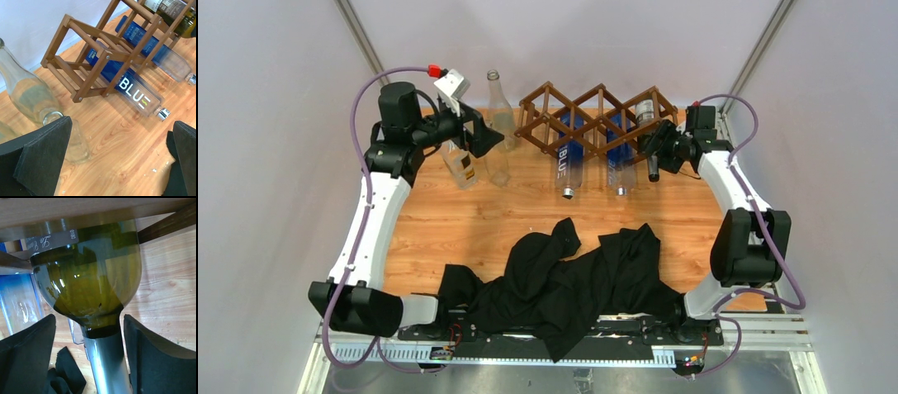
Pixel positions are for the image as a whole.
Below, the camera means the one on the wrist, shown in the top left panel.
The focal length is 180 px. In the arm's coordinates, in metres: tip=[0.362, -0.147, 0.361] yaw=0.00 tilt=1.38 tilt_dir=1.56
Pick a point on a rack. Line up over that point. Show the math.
Rack: pixel (93, 75)
Spot straight below the gripper: (117, 172)
Error right in the picture ~ -0.052 m
Error up in the picture ~ 0.148 m
Picture right, in the arm's axes = (cos(yaw), sin(yaw)) = (cos(0.00), sin(0.00)) = (1.000, 0.000)
Picture up, in the arm's axes = (-sin(yaw), cos(yaw)) = (0.000, 1.000)
Move = error right * picture right + error up * picture up = -0.052 * (1.000, 0.000) + 0.148 * (0.000, 1.000) = (-0.052, 0.148) m
Goal = tip + move = (0.362, -0.147) + (-0.052, 0.148) = (0.310, 0.001) m
Length of the move = sqrt((-0.052)**2 + 0.148**2) = 0.157 m
Lined up before moving (within 0.02 m)? 0.157 >= 0.02, so no
